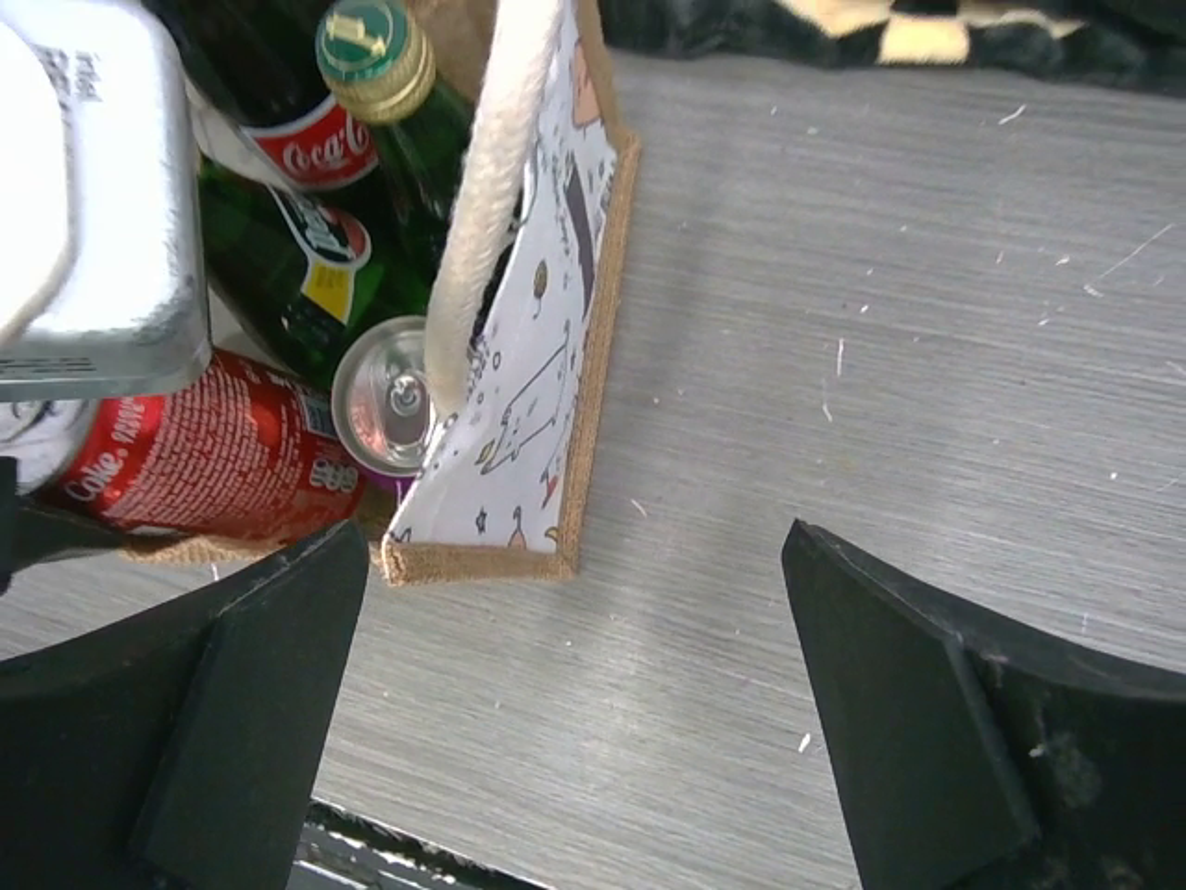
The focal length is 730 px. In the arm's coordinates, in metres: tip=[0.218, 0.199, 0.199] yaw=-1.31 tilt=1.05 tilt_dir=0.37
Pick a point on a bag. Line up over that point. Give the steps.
Bag: pixel (492, 508)
Going straight down, the gripper lands at: (655, 560)
Gap right in the picture ≈ -0.047 m
Gap up in the picture ≈ 0.016 m
Picture right, in the arm's axes = (cos(yaw), sin(yaw)) = (cos(-1.31), sin(-1.31)) = (0.258, -0.966)
Picture up, in the arm's axes = (-sin(yaw), cos(yaw)) = (0.966, 0.258)
Move = gap right · picture right + gap up · picture up = -0.047 · (0.258, -0.966) + 0.016 · (0.966, 0.258) = (0.003, 0.050) m
Goal = tip + move = (0.218, 0.199) + (0.003, 0.050) = (0.221, 0.249) m
Length of the move = √(0.003² + 0.050²) = 0.050 m
Lined up already (within 0.02 m)? 0.050 ≥ 0.02, so no
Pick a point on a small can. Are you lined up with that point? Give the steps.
Small can: pixel (384, 416)
Going straight down, the gripper lands at: (655, 560)
Gap right in the picture ≈ -0.079 m
Gap up in the picture ≈ 0.045 m
Picture right, in the arm's axes = (cos(yaw), sin(yaw)) = (cos(-1.31), sin(-1.31)) = (0.258, -0.966)
Picture up, in the arm's axes = (-sin(yaw), cos(yaw)) = (0.966, 0.258)
Move = gap right · picture right + gap up · picture up = -0.079 · (0.258, -0.966) + 0.045 · (0.966, 0.258) = (0.023, 0.088) m
Goal = tip + move = (0.218, 0.199) + (0.023, 0.088) = (0.241, 0.287) m
Length of the move = √(0.023² + 0.088²) = 0.091 m
Lined up (within 0.02 m)? 0.091 ≥ 0.02, so no
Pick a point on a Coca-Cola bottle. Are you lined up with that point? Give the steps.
Coca-Cola bottle: pixel (249, 56)
Going straight down, the gripper lands at: (655, 560)
Gap right in the picture ≈ -0.098 m
Gap up in the picture ≈ 0.138 m
Picture right, in the arm's axes = (cos(yaw), sin(yaw)) = (cos(-1.31), sin(-1.31)) = (0.258, -0.966)
Picture up, in the arm's axes = (-sin(yaw), cos(yaw)) = (0.966, 0.258)
Move = gap right · picture right + gap up · picture up = -0.098 · (0.258, -0.966) + 0.138 · (0.966, 0.258) = (0.108, 0.130) m
Goal = tip + move = (0.218, 0.199) + (0.108, 0.130) = (0.326, 0.329) m
Length of the move = √(0.108² + 0.130²) = 0.169 m
Lined up (within 0.02 m)? 0.169 ≥ 0.02, so no
